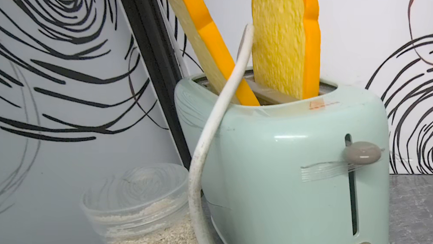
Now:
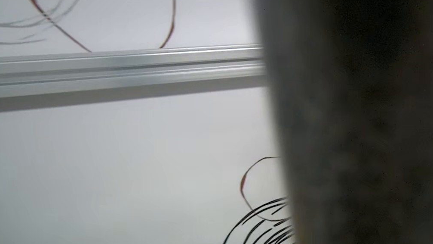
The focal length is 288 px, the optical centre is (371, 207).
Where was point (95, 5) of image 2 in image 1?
out of view
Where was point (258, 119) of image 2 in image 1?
out of view
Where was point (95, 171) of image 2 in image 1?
out of view
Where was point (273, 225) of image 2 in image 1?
[426, 70]
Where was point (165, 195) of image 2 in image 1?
out of view
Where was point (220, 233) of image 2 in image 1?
[373, 61]
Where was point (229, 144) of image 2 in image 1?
out of view
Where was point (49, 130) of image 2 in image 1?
out of view
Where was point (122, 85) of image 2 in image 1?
out of view
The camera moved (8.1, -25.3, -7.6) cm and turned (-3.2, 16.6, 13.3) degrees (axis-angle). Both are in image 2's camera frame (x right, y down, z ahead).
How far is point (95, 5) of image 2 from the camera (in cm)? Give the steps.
In image 1: out of view, so can't triangulate
Depth ≈ 29.0 cm
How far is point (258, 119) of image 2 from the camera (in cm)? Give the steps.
In image 1: out of view, so can't triangulate
Depth ≈ 41.0 cm
